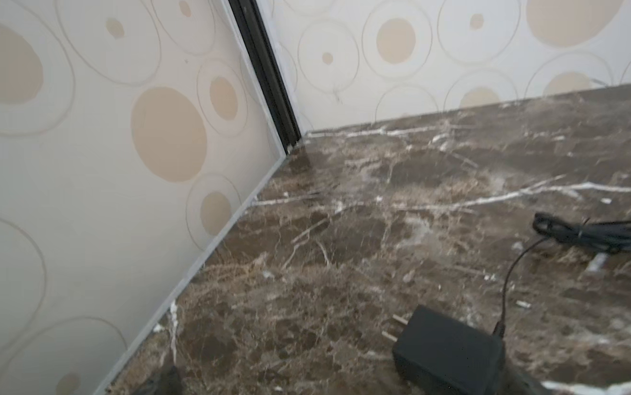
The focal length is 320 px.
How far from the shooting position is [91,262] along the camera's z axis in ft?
1.034

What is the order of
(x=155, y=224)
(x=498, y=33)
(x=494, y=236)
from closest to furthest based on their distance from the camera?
1. (x=494, y=236)
2. (x=155, y=224)
3. (x=498, y=33)

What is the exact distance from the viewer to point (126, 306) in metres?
0.340

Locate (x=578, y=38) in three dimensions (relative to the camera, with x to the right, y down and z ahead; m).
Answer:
(0.342, -0.192, 0.392)

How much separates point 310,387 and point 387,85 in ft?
1.423

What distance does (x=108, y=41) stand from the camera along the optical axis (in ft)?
1.123

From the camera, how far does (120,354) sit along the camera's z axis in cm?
33.0

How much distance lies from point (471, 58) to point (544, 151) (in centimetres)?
20.0

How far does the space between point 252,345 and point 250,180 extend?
32.1 centimetres

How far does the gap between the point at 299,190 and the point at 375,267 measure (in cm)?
16.9

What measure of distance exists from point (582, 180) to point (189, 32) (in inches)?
18.46

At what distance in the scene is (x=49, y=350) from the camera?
282 millimetres

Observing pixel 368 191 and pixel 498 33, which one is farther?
pixel 498 33

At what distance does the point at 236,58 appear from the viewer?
51.6 cm

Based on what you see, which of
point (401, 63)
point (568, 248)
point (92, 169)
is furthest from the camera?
point (401, 63)

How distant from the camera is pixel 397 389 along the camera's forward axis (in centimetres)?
18.0

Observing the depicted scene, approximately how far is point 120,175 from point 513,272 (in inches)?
14.43

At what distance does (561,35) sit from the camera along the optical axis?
0.397 meters

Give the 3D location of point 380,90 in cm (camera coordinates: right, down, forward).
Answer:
(10.8, -16.3, 51.8)

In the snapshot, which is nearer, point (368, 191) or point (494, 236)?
point (494, 236)

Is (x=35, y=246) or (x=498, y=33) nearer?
(x=35, y=246)

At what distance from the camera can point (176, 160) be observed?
0.406 m

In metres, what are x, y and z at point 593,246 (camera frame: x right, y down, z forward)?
(0.189, 0.031, 0.203)
